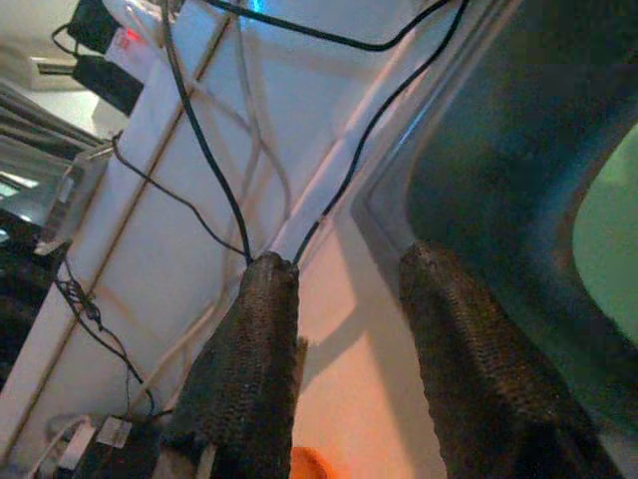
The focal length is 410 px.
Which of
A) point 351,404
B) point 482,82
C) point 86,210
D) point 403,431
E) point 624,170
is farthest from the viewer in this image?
point 86,210

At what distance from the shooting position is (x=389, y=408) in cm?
21.2

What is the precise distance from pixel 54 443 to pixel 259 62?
0.570 m

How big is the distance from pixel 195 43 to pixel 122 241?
0.231 m

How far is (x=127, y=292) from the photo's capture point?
1.597 feet

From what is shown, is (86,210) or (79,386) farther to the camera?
(79,386)

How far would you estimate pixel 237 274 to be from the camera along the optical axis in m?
0.486

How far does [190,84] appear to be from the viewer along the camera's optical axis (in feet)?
1.265

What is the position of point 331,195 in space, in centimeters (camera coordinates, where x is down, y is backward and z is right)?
(-5.3, -46.2, 0.9)

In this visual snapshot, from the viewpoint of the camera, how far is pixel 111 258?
465mm

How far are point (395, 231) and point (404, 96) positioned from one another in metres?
0.181

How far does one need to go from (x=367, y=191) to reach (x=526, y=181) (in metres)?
0.145

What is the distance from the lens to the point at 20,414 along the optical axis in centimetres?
54.8

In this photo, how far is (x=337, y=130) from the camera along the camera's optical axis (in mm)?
442

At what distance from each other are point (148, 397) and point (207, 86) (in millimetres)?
417

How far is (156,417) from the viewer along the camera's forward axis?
545 mm

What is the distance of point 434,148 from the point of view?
1.162 feet

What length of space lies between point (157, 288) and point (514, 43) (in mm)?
453

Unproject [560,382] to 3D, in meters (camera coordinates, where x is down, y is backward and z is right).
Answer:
(0.021, -0.060, 0.036)

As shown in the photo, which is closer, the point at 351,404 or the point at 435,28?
the point at 351,404

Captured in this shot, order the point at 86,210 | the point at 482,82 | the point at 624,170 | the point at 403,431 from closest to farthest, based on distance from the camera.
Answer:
the point at 403,431, the point at 624,170, the point at 482,82, the point at 86,210

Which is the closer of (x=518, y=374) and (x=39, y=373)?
(x=518, y=374)

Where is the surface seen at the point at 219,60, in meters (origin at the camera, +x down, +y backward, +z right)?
(-0.175, -0.388, -0.100)
